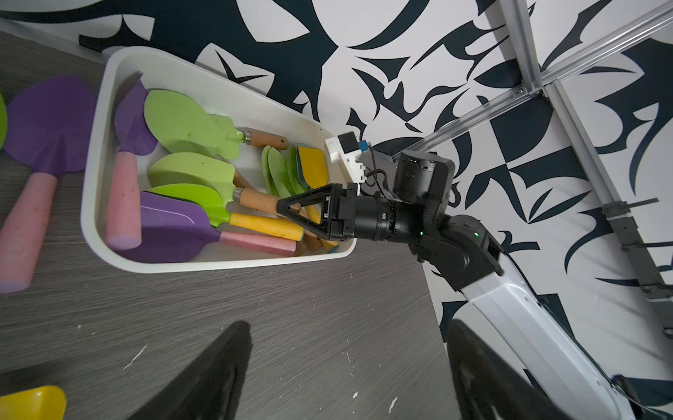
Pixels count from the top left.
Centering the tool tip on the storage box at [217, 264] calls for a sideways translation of 0.137 m left.
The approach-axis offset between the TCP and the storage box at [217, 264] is 0.138 m.
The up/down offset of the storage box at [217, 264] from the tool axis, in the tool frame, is 0.085 m down.
